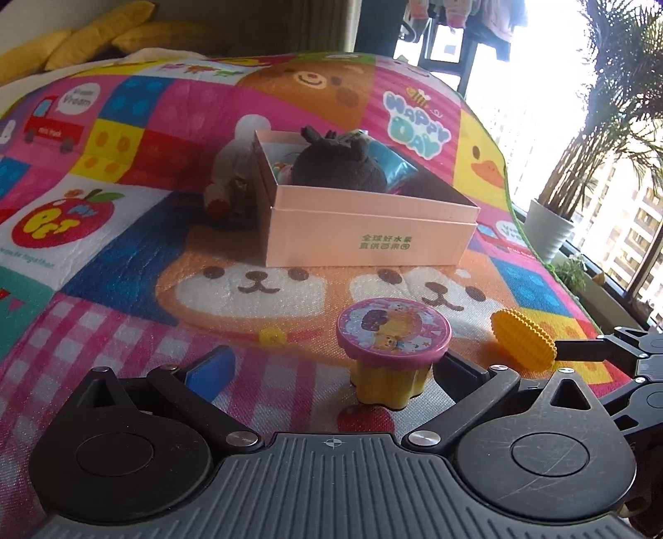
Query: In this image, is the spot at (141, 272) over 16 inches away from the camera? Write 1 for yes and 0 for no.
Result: 0
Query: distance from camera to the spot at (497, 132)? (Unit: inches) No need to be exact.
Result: approx. 81 inches
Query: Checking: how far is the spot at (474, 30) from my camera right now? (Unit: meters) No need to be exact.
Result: approx. 1.22 meters
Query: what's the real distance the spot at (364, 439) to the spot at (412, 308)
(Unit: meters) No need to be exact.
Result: approx. 0.08 meters
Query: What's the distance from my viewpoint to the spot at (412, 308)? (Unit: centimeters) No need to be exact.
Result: approx. 14 centimeters
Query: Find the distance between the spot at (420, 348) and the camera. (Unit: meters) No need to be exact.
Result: approx. 0.12 meters
